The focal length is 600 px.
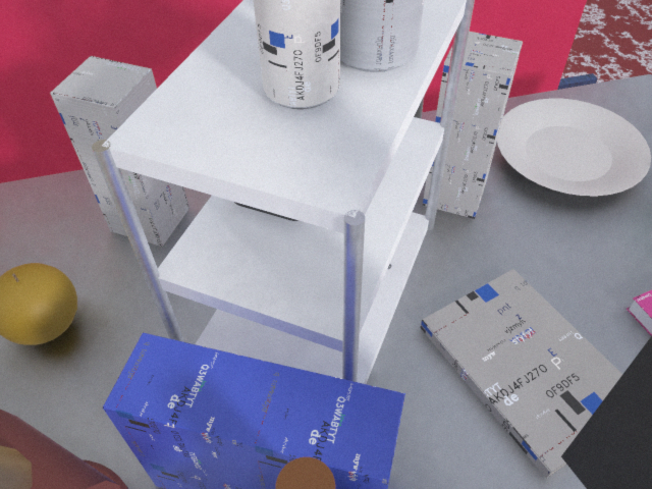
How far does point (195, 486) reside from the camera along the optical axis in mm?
495

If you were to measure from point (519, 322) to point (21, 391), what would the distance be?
19.69 inches

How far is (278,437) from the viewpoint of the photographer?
391 mm

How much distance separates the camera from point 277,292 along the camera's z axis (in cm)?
47.3

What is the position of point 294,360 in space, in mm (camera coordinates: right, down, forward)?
(-30, 113, 588)

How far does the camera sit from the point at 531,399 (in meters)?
0.559

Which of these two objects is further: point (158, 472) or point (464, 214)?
point (464, 214)

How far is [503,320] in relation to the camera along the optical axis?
615 mm

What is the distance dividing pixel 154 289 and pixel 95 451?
0.178m

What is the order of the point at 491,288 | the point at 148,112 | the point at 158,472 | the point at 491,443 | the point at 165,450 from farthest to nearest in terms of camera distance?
the point at 491,288 > the point at 491,443 > the point at 158,472 > the point at 165,450 > the point at 148,112

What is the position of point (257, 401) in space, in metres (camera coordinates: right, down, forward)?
(-0.047, 0.107, 0.407)

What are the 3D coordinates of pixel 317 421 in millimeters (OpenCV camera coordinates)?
(-6, 117, 398)

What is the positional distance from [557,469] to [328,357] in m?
0.228

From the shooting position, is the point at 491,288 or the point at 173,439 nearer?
the point at 173,439

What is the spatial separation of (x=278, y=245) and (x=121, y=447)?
0.242 metres

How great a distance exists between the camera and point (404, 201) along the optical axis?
0.536 meters

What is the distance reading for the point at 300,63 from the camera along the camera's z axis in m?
0.371

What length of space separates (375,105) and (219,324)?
310 millimetres

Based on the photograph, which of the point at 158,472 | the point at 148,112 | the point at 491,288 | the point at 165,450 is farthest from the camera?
the point at 491,288

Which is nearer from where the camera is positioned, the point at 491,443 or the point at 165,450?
the point at 165,450

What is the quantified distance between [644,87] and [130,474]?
0.861 meters

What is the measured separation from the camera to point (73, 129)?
60.0cm

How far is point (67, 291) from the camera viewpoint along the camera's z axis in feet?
1.972
